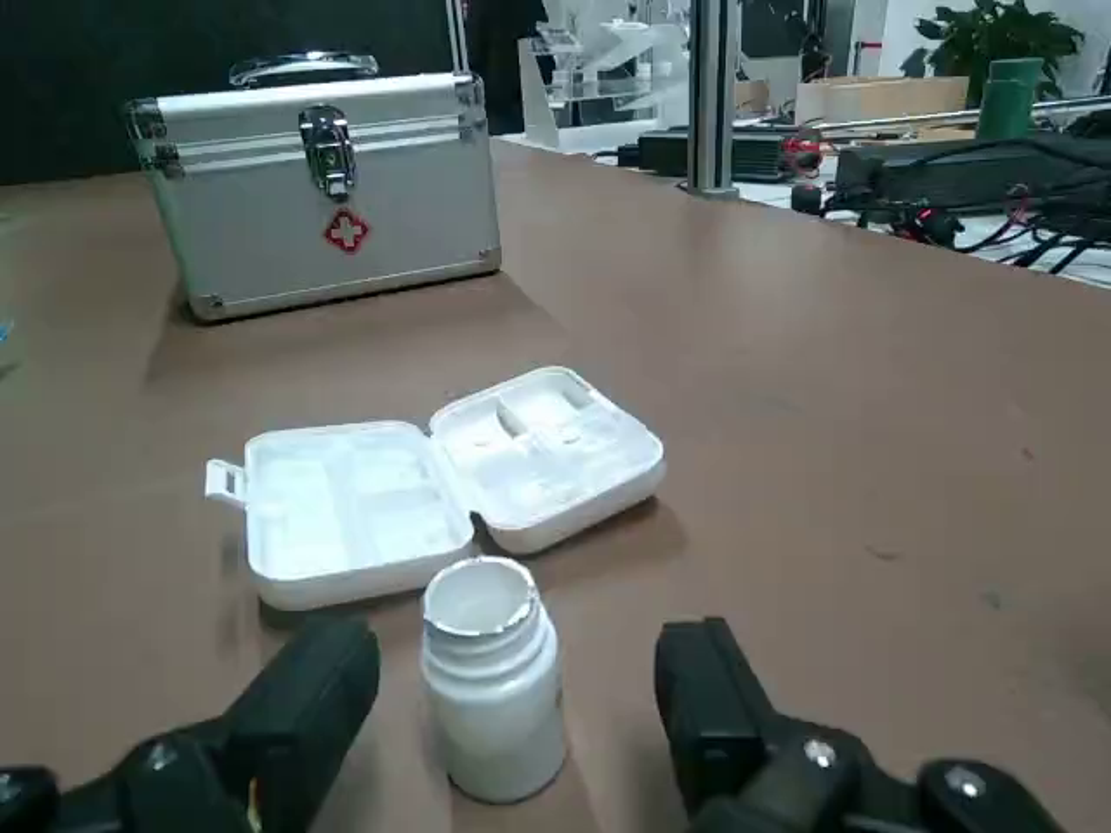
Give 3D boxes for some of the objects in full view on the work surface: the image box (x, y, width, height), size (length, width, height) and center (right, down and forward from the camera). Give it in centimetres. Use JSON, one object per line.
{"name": "white plastic bottle", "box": [422, 557, 144, 246], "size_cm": [3.0, 2.9, 5.5], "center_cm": [-1.4, 6.7, 16.4]}

